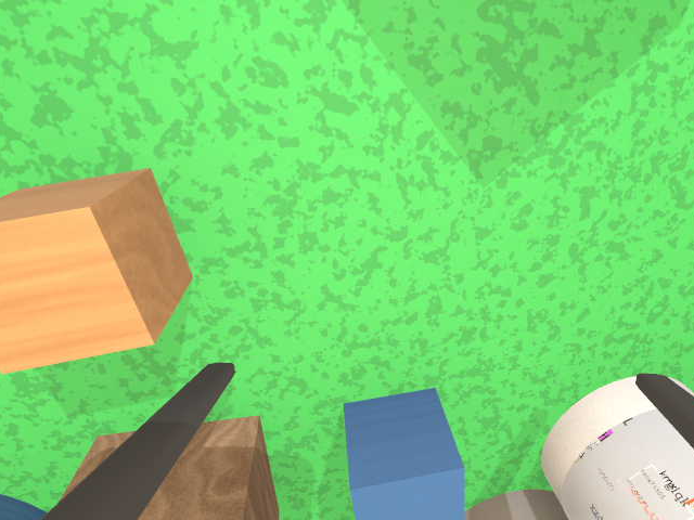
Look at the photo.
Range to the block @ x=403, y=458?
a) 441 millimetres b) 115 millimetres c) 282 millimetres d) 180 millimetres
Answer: b) 115 millimetres
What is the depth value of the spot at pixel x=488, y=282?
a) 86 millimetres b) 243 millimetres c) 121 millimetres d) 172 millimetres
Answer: c) 121 millimetres
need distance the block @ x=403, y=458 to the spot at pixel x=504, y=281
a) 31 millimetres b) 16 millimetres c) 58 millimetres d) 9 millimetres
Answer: c) 58 millimetres
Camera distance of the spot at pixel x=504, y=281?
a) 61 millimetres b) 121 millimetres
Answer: b) 121 millimetres
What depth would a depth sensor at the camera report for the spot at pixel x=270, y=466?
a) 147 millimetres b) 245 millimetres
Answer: a) 147 millimetres
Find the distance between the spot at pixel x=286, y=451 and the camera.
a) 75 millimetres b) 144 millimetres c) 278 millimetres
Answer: b) 144 millimetres
